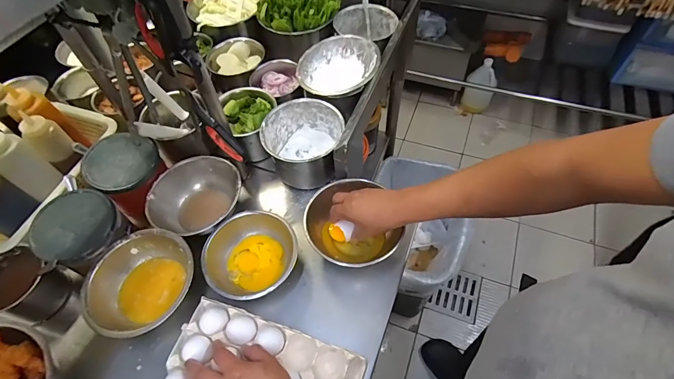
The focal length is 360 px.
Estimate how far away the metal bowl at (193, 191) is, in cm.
68.9
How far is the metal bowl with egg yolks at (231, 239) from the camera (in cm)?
60.9
